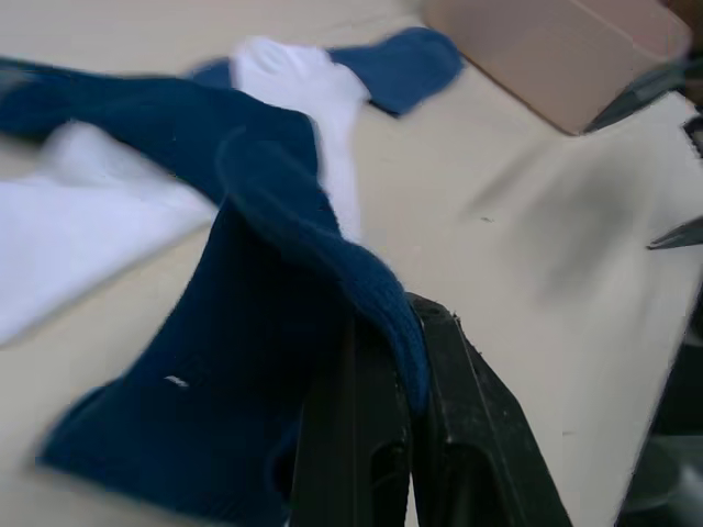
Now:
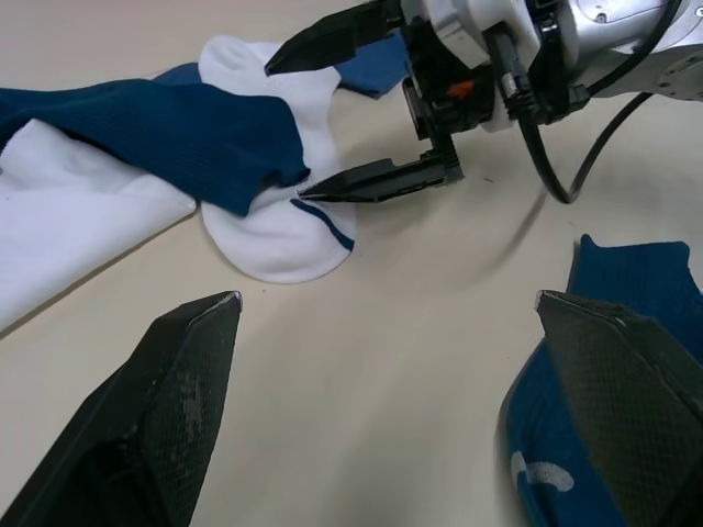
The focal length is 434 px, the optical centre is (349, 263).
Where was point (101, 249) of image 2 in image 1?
[129, 254]
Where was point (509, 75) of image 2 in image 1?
moved
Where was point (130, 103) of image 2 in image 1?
[170, 112]
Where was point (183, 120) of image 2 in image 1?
[217, 131]
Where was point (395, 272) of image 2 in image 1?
hidden
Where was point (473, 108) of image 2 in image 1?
moved
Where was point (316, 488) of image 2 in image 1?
hidden
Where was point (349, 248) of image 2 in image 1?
hidden
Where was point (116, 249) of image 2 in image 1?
[142, 255]
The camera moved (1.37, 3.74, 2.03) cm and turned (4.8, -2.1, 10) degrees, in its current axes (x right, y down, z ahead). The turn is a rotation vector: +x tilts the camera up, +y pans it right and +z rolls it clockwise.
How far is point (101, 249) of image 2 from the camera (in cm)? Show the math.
Match in image 1: (129, 254)
Lens distortion: small
Without the rotation = (129, 254) rotated by (-4.8, 2.1, -10) degrees = (152, 327)
Parallax in y = 327 - 249 = 78 px
Pixels from centre = 327 - 263 = 64 px
Depth = (focal length * move down - pixels from centre * move ahead) / parallax = (434 * 3.74 - 64 * 2.03) / 78 = (1623.16 - 129.92) / 78 = 1493.24 / 78 = 19.1 cm
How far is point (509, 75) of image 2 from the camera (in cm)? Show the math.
Match in image 1: it moved, so can't triangulate
Depth by eye ≈ 16.2 cm
